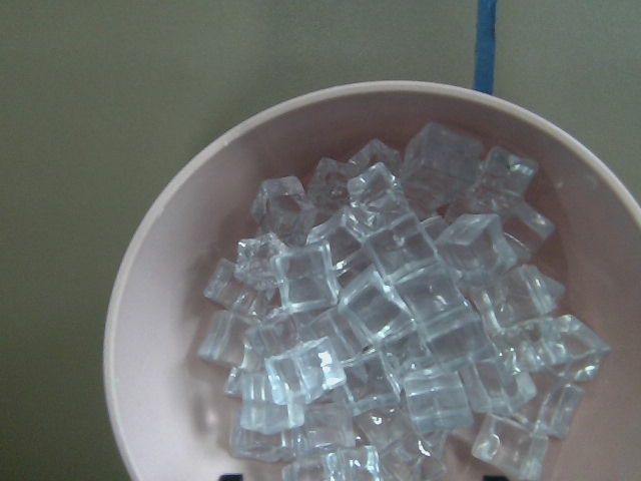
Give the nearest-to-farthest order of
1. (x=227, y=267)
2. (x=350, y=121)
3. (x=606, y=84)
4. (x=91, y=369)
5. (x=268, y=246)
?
(x=350, y=121)
(x=268, y=246)
(x=227, y=267)
(x=606, y=84)
(x=91, y=369)

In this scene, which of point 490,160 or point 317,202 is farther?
point 317,202

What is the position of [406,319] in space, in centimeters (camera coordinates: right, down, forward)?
(3.5, 3.3, 19.3)

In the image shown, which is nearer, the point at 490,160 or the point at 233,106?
the point at 490,160

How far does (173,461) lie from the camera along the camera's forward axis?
189mm

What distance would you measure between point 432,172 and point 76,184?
19.3cm

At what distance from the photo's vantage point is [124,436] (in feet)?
0.543

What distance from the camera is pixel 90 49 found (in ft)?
0.813

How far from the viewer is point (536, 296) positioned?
0.187 meters

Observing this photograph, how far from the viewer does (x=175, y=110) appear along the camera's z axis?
0.819 ft

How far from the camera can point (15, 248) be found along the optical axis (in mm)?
261

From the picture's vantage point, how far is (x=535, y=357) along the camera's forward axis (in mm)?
182

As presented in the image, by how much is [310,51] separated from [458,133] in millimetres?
106

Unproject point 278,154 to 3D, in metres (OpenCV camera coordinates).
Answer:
(-0.017, -0.034, 0.186)

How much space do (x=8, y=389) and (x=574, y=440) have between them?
30.0 centimetres

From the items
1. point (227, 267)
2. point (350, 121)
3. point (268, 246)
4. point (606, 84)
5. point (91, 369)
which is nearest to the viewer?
point (350, 121)

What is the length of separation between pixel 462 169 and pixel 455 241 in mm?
29

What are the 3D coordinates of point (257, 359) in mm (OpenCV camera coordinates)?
(-29, 55, 211)

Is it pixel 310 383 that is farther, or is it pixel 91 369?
pixel 91 369

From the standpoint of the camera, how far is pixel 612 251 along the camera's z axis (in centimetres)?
16.8

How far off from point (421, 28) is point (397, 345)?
0.162 m

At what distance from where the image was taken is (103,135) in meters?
0.252

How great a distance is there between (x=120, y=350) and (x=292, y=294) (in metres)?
0.067
